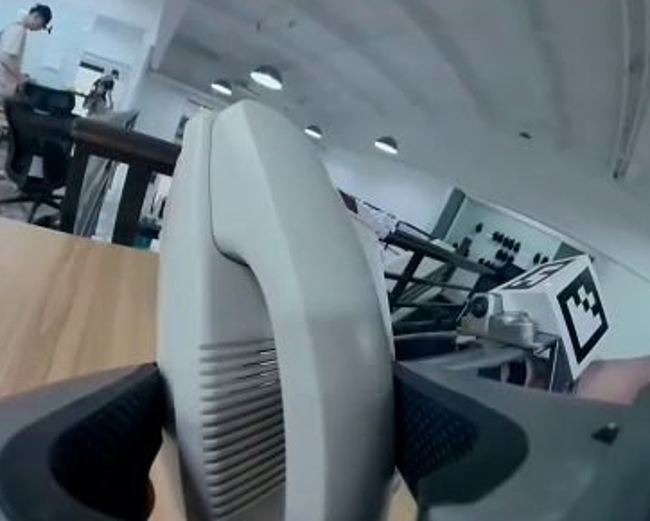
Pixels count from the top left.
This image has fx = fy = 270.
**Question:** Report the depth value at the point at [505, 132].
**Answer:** 185.7 inches

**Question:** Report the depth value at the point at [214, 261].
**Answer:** 3.6 inches

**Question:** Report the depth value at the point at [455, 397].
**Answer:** 3.3 inches

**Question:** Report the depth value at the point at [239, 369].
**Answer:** 3.6 inches

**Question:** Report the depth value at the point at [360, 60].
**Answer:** 163.6 inches

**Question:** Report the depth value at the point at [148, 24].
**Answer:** 115.5 inches

